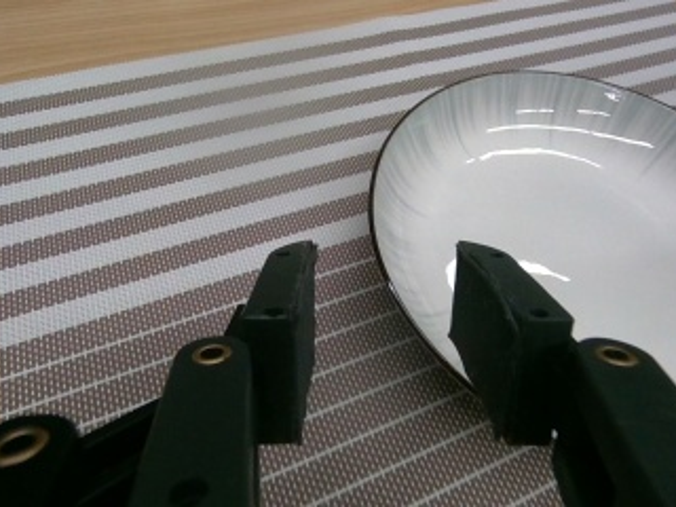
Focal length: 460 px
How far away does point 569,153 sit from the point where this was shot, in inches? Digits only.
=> 8.8
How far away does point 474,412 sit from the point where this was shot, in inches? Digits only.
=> 6.4
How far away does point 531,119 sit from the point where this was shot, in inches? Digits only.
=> 8.8
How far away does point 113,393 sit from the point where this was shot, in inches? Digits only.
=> 6.2
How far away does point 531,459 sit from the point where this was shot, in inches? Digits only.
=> 6.1
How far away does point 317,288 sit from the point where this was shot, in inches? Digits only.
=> 7.3
